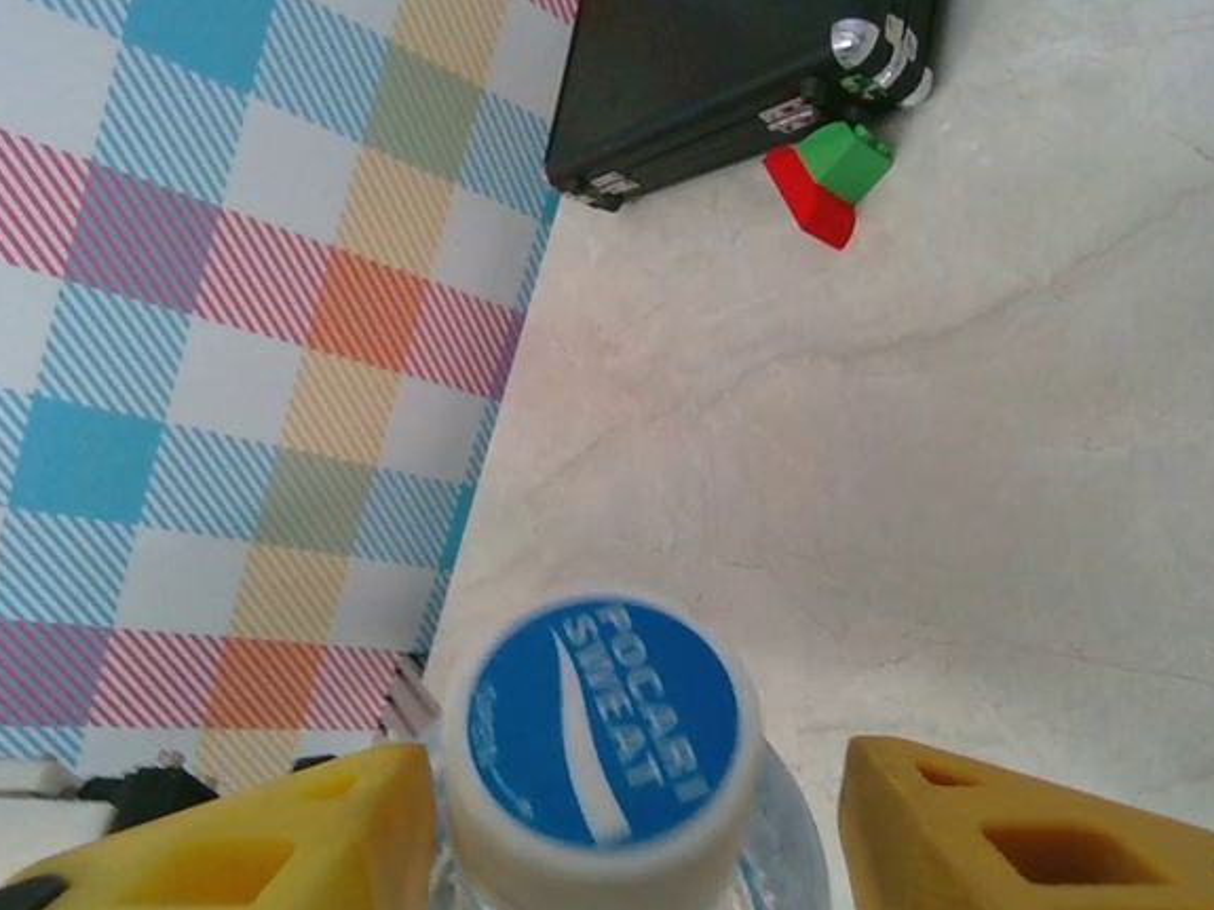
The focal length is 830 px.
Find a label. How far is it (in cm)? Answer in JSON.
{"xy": [600, 708], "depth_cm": 8.2}
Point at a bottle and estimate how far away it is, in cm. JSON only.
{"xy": [634, 839], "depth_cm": 7.4}
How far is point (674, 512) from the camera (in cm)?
51.4
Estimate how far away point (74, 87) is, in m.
0.57
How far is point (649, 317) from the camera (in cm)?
57.6
